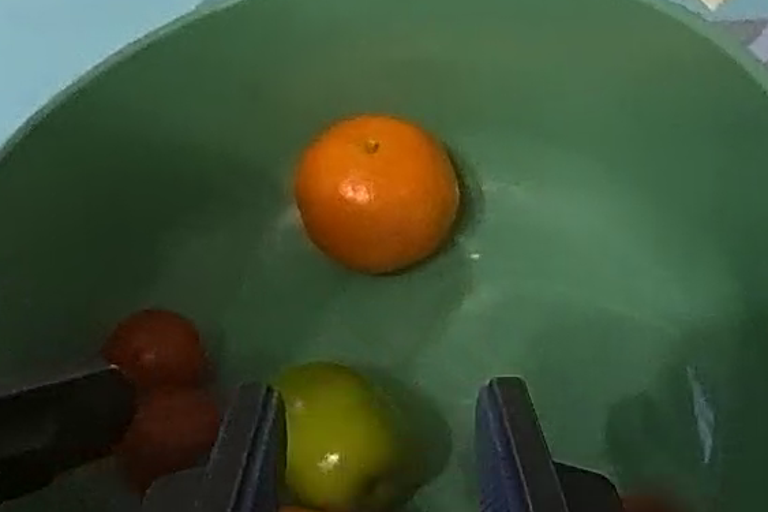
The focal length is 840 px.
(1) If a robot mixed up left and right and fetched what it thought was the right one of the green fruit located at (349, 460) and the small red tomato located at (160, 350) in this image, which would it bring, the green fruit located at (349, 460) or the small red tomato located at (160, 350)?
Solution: The small red tomato
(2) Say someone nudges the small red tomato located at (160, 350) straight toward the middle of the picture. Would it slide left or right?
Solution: Right
